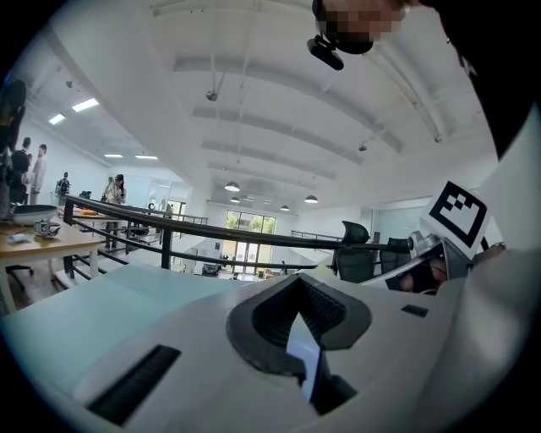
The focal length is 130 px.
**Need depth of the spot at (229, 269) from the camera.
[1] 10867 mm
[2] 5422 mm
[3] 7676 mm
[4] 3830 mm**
3

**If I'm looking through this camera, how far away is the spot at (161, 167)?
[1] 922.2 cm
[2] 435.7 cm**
2

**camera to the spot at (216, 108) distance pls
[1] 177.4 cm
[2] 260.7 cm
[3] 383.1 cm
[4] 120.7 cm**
2

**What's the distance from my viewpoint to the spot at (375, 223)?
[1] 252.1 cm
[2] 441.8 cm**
2

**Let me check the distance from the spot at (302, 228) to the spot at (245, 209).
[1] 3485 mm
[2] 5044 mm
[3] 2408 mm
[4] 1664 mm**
1

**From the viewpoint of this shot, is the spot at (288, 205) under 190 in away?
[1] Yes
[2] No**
2

